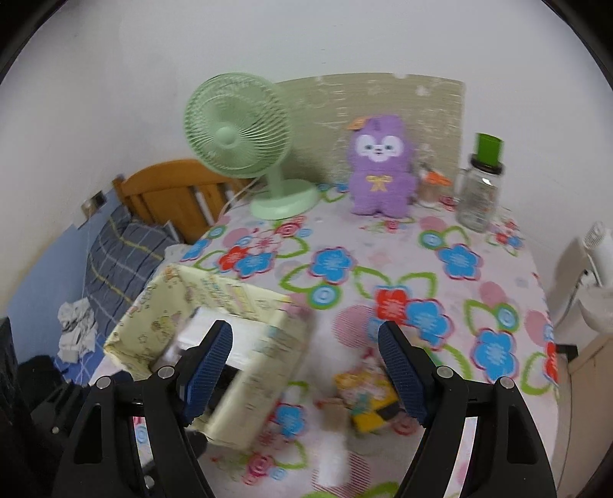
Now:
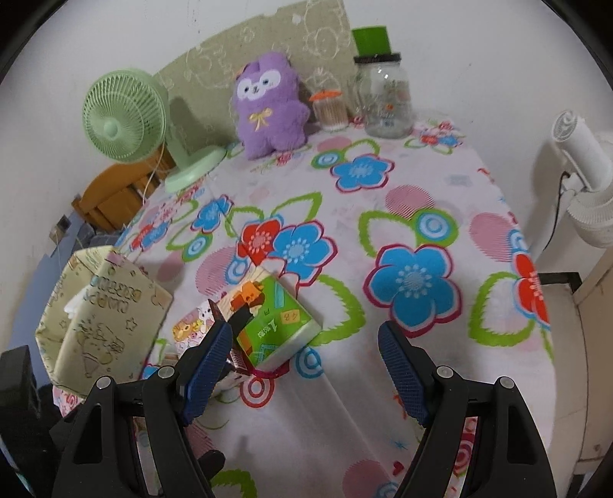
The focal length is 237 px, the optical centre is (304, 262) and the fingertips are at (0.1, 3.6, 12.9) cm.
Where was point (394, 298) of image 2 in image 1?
[487, 364]
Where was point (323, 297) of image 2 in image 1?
[447, 360]
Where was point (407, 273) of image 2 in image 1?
[493, 348]
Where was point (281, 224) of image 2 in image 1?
[408, 295]
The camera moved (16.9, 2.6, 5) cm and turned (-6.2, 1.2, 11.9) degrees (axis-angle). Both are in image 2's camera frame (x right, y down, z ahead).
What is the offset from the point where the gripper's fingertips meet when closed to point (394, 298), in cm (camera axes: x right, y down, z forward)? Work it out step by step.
Same point in image 1: (487, 364)
Lens distortion: too large to triangulate
Estimated depth ≈ 17.0 cm
Right of the camera ≈ 6.9 cm
Down from the camera ≈ 2.7 cm
From the fingertips = (right, down, depth) - fingertips = (6.9, 2.7, 17.0) - (0.1, 3.6, 12.9) = (6.8, -0.9, 4.1) cm
Between the fingers? no
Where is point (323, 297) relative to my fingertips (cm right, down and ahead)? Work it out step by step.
Same point in image 1: (447, 360)
Lens distortion: too large to triangulate
Estimated depth ≈ 18.9 cm
Right of the camera = (x - centre x) · depth / focal length = (323 - 304) · 18.9 / 237 = 1.5 cm
Down from the camera = (y - centre y) · depth / focal length = (297 - 262) · 18.9 / 237 = 2.8 cm
From the fingertips = (right, down, depth) - fingertips = (1.5, 2.8, 18.9) - (0.1, 3.6, 12.9) = (1.4, -0.8, 6.0) cm
Between the fingers? no
